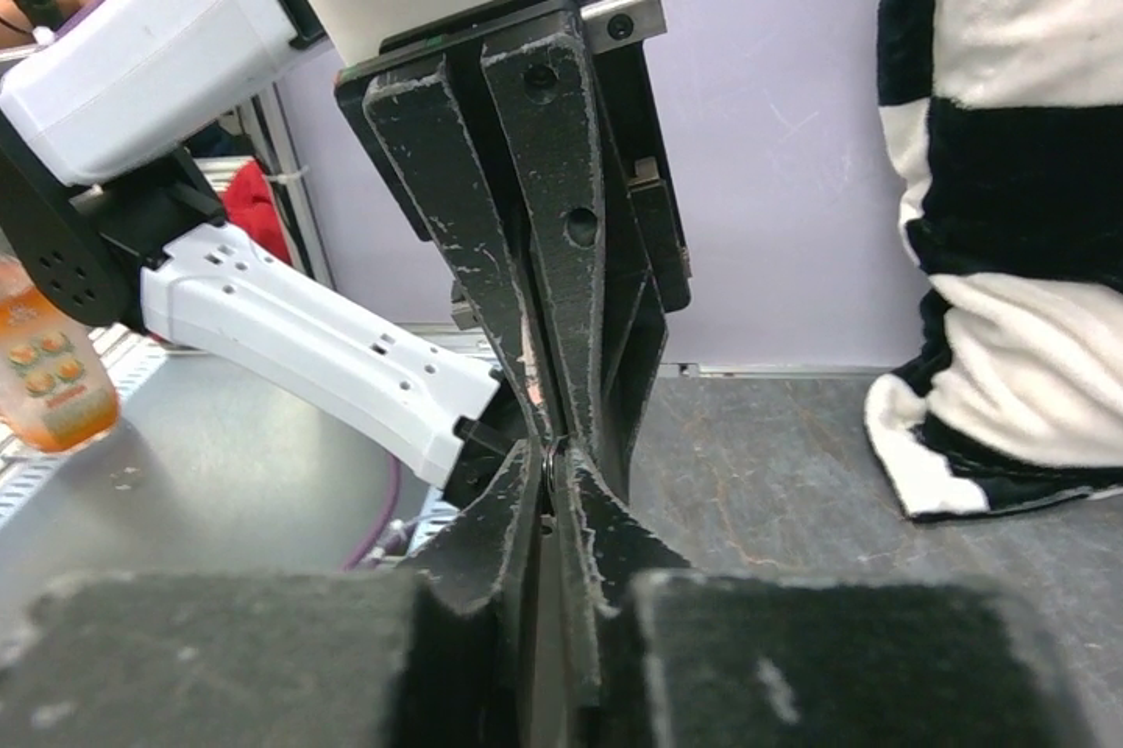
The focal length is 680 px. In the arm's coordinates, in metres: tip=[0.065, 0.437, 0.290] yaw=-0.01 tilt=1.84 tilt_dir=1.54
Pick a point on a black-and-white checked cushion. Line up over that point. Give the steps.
Black-and-white checked cushion: pixel (1047, 409)
Spot straight below the gripper: below the image
Offset right in the image ≈ 0.322 m
Offset up in the image ≈ 0.239 m
Image right, in the arm's axes = (cos(yaw), sin(yaw)) = (cos(-0.01), sin(-0.01)) = (1.000, -0.010)
Image up, in the arm's axes = (-sin(yaw), cos(yaw)) = (0.010, 1.000)
Move = offset right · image right + offset up · image up = 0.322 · (1.000, -0.010) + 0.239 · (0.010, 1.000) = (0.324, 0.236) m
Goal = tip + move = (0.065, 0.437) + (0.324, 0.236) = (0.389, 0.673) m
Distance to move = √(0.324² + 0.236²) = 0.401 m
Lined up to begin with (within 0.02 m)? 0.401 ≥ 0.02, so no
